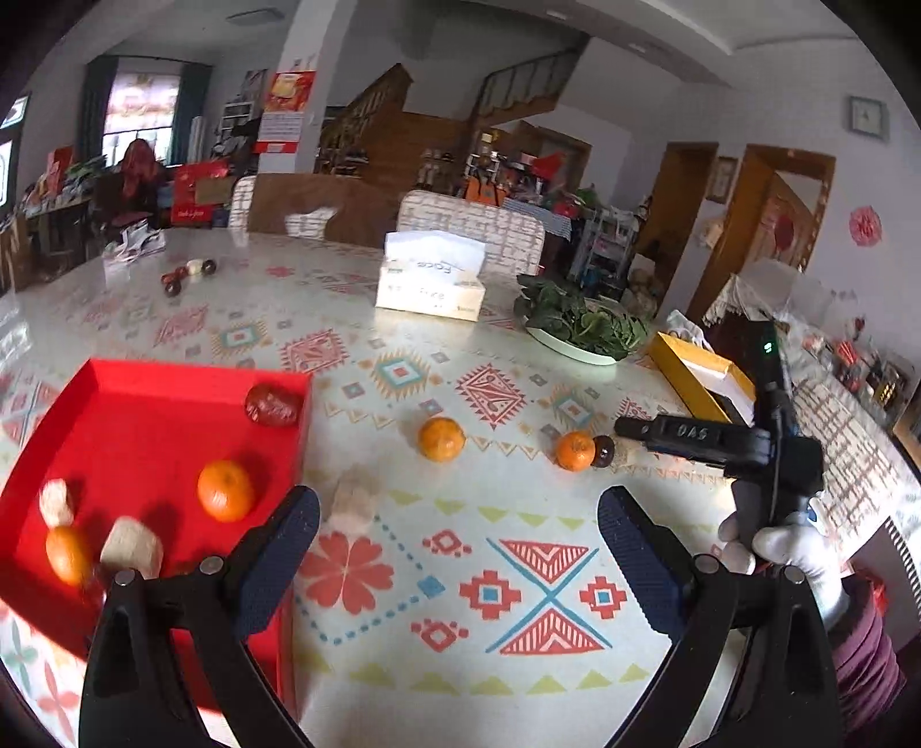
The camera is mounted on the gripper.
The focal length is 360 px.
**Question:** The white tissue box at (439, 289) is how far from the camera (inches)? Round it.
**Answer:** 18 in.

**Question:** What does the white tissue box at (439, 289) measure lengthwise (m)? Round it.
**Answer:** 0.14 m.

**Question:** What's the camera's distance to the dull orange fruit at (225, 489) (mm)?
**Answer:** 160 mm.

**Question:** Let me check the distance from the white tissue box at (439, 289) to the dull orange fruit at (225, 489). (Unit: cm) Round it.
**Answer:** 36 cm.

